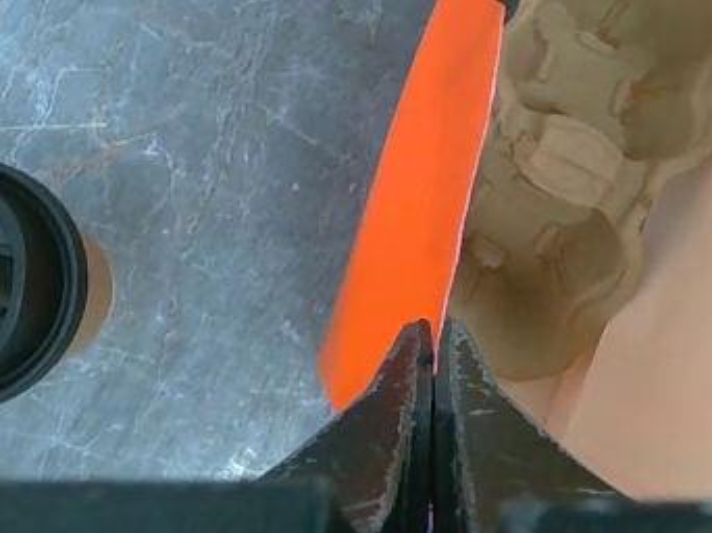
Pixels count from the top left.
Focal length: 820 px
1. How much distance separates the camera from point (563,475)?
8.1 cm
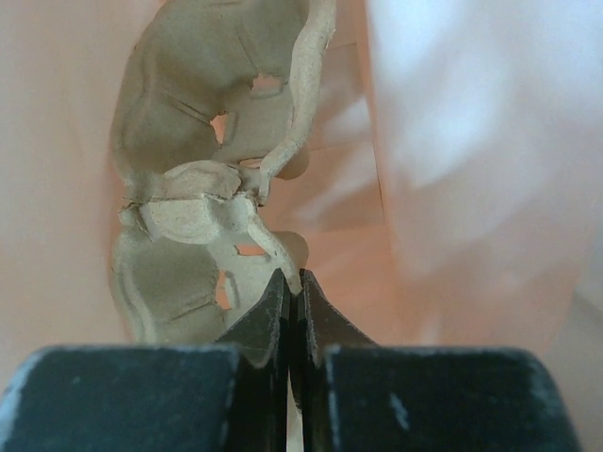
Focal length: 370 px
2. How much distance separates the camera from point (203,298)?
16.8 cm
